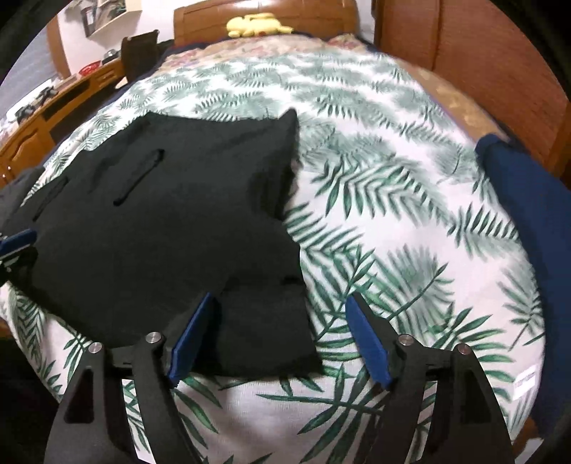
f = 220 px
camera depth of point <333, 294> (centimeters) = 13.1
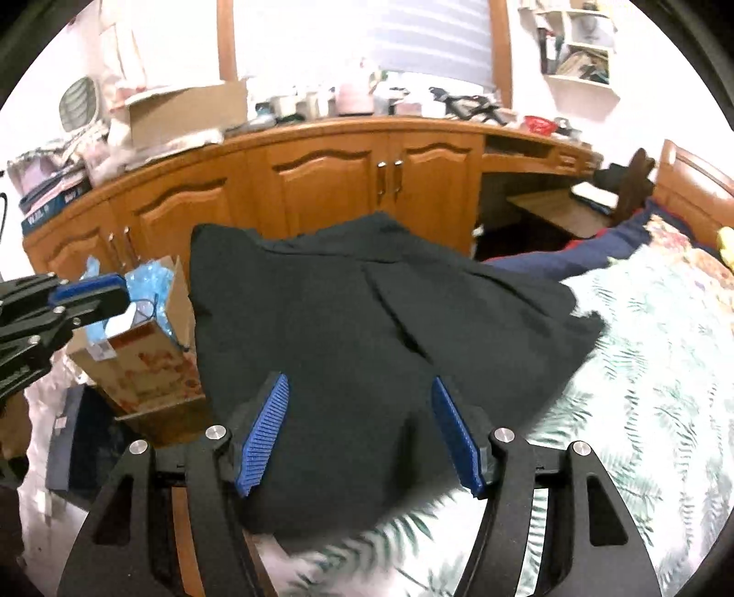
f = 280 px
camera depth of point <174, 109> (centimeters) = 42.6
